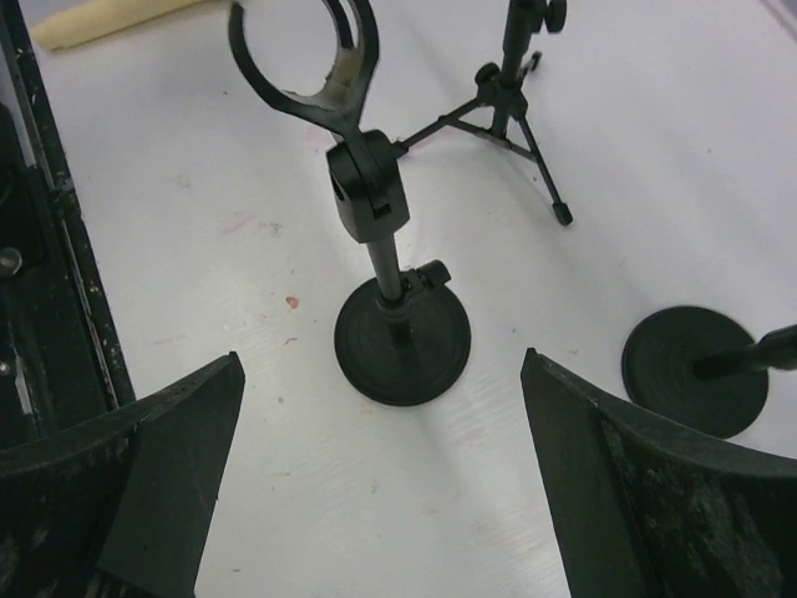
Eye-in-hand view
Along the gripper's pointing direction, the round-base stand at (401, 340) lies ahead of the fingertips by 158 mm.
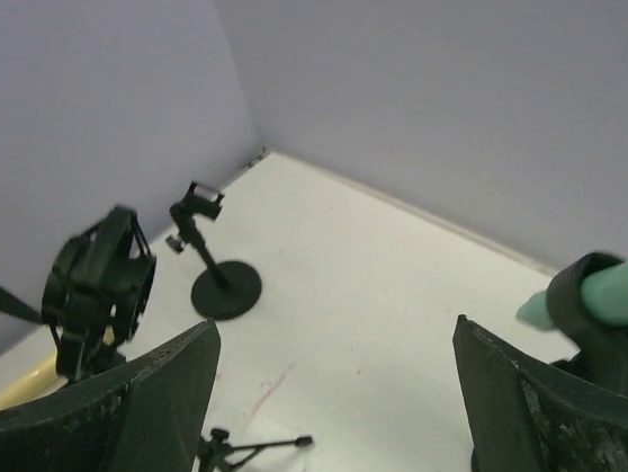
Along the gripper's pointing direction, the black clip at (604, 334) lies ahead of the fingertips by 52 mm.
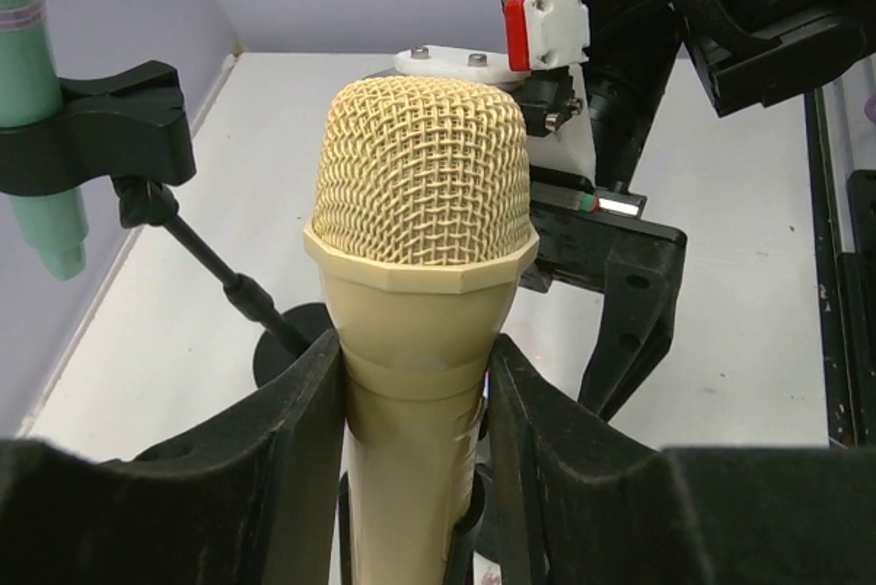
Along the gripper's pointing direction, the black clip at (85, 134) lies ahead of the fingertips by 139 mm.
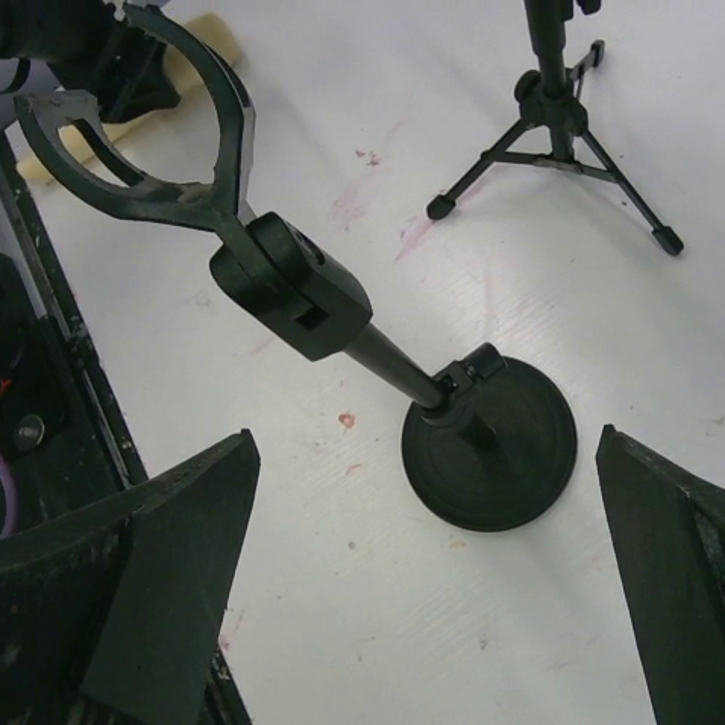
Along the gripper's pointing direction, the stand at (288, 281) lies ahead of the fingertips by 10 mm.
